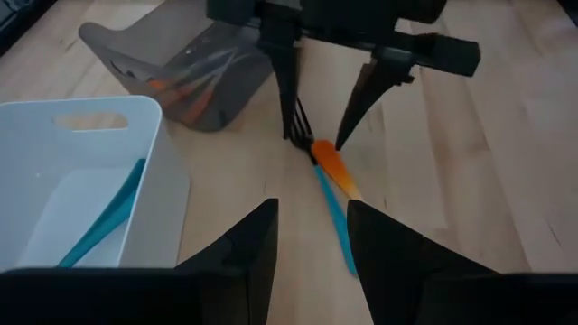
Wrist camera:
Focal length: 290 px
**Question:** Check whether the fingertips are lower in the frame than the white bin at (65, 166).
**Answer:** Yep

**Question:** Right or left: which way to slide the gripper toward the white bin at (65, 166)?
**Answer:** Left

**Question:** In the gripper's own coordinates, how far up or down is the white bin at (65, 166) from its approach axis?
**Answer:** Down 3.4 cm

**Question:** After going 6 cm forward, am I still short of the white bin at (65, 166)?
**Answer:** Yep

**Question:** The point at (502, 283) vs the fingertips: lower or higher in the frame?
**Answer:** Lower

